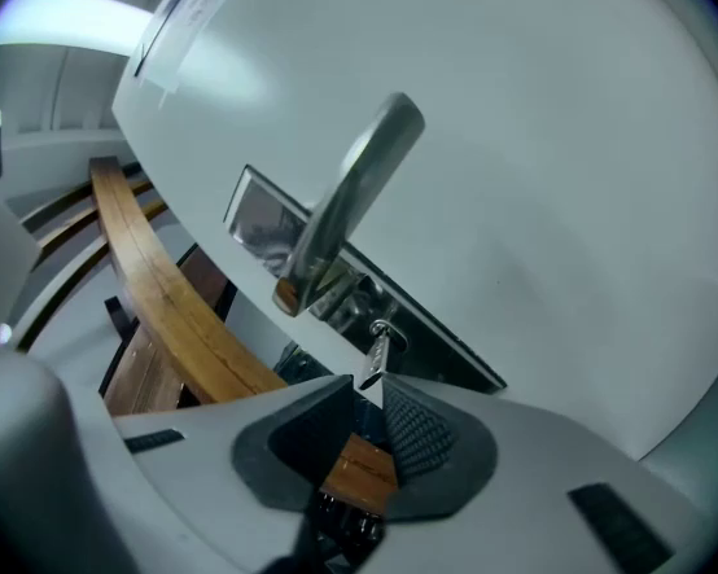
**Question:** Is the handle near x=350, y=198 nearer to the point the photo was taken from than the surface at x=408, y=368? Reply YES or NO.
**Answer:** YES

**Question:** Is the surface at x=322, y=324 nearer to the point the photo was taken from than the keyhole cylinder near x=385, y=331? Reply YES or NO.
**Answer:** NO

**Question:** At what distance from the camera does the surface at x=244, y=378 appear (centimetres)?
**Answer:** 40.3 centimetres

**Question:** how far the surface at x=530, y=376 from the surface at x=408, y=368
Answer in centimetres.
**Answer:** 12.9 centimetres

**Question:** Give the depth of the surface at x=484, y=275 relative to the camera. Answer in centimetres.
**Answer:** 13.5 centimetres

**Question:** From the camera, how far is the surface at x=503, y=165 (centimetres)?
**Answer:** 10.4 centimetres

